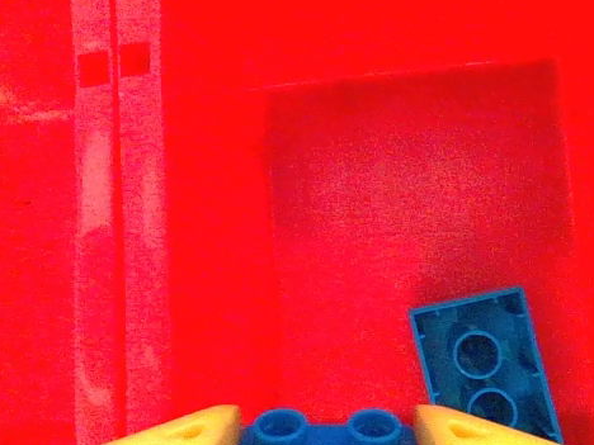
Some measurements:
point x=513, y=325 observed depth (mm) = 134
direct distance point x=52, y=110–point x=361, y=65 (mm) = 115
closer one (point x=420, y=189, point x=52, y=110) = point x=420, y=189
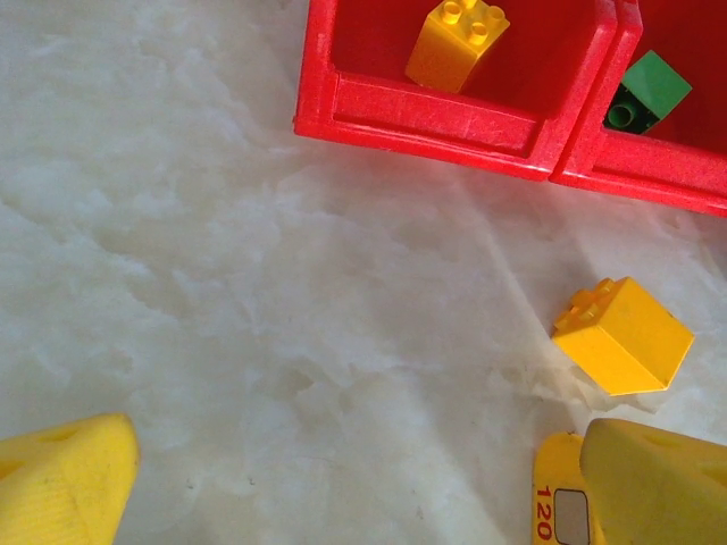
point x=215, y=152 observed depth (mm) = 206
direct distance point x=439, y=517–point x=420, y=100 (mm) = 170
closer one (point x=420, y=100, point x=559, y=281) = point x=420, y=100
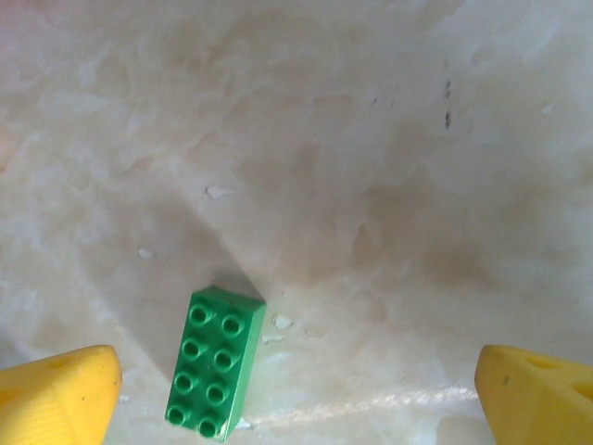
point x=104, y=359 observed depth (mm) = 87
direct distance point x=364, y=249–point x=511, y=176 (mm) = 71
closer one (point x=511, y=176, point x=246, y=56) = point x=511, y=176
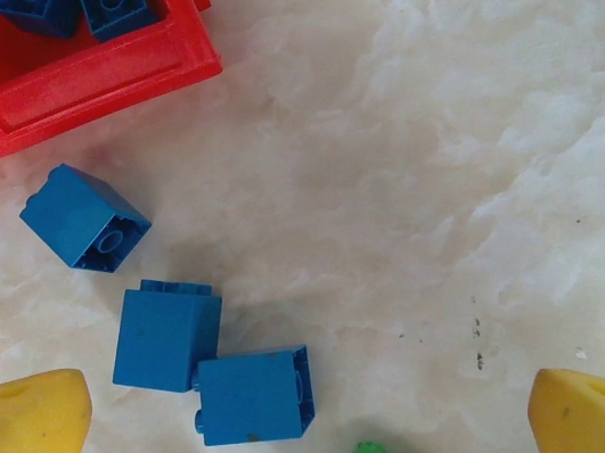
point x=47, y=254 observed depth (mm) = 233
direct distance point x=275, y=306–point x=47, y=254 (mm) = 125
